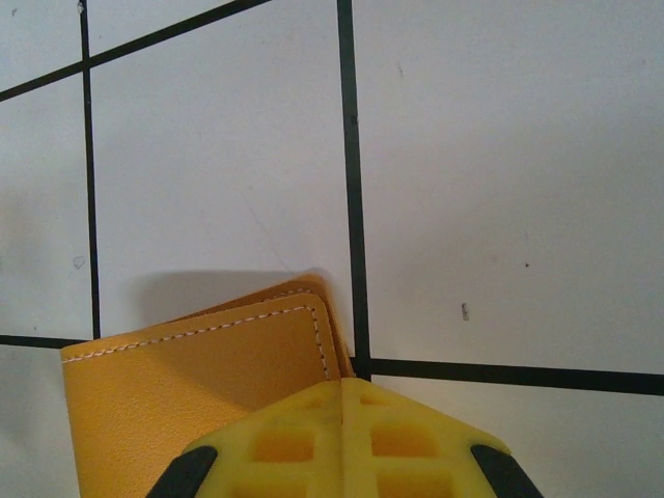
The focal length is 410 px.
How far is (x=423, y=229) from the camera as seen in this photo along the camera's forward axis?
9.4 cm

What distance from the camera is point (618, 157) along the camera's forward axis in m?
0.078

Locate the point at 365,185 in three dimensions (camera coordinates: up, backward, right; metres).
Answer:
(0.017, -0.100, 0.008)

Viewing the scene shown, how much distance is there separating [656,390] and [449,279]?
0.139 feet

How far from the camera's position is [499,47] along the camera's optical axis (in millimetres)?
87

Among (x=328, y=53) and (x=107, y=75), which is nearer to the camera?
(x=328, y=53)

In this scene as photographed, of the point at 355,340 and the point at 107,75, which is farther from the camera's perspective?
the point at 107,75

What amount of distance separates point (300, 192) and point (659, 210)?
7.7 centimetres

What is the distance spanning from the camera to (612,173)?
7.8 cm

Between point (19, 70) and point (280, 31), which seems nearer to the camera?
point (280, 31)

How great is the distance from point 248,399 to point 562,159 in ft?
0.293

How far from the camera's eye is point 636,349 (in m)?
0.077

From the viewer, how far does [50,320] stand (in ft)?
0.506

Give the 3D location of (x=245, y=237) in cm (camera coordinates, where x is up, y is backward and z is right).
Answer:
(0.5, -11.5, -2.4)

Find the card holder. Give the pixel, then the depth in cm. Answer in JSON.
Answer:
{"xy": [157, 406], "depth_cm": 10.8}

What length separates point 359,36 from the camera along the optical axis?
100 mm

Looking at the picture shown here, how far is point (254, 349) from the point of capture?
0.101 metres

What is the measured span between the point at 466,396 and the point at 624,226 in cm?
4.7
